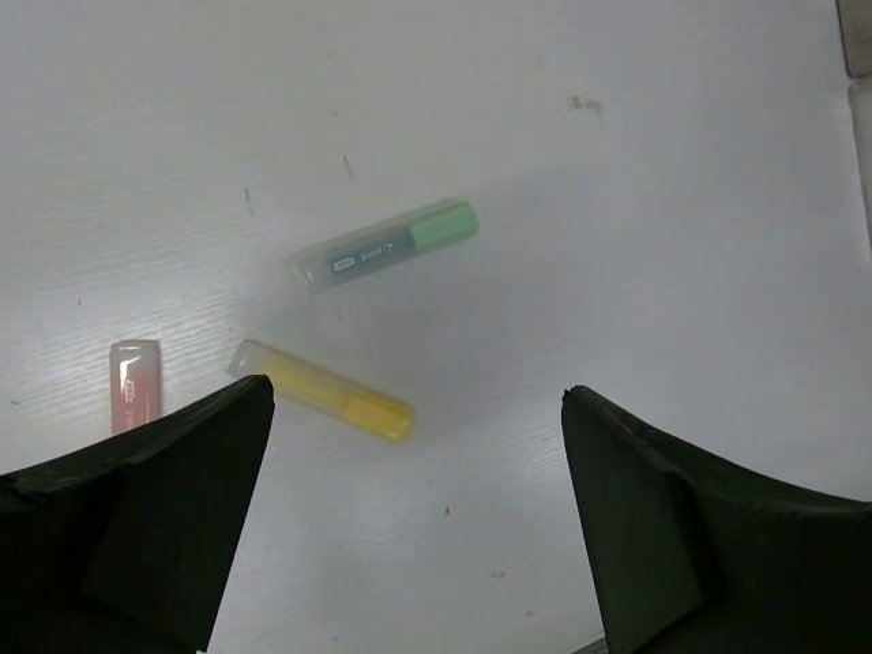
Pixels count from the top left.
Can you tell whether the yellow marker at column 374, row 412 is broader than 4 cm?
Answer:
nope
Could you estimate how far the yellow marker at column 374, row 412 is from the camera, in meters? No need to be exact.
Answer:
about 0.33 m
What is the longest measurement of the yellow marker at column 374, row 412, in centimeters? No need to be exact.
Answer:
about 12 cm
